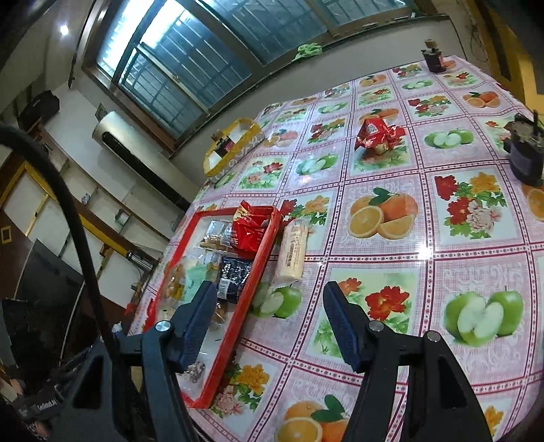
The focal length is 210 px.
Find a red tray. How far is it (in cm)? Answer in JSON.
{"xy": [238, 320], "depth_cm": 22.4}
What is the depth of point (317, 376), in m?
0.156
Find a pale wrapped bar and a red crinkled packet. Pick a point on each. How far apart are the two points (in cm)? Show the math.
Pale wrapped bar: at (291, 253), depth ~ 25.1 cm
Red crinkled packet: at (376, 134), depth ~ 23.8 cm
Gap in the image plane ~ 19.9 cm
Depth gap = 25.1 - 23.8 = 1.3 cm
Total distance = sqrt(gap in the image plane**2 + depth gap**2) = sqrt(19.9**2 + 1.3**2) = 19.9 cm
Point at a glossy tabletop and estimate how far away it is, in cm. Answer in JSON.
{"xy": [425, 238], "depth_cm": 16.7}
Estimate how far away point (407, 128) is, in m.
0.261
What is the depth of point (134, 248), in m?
1.764
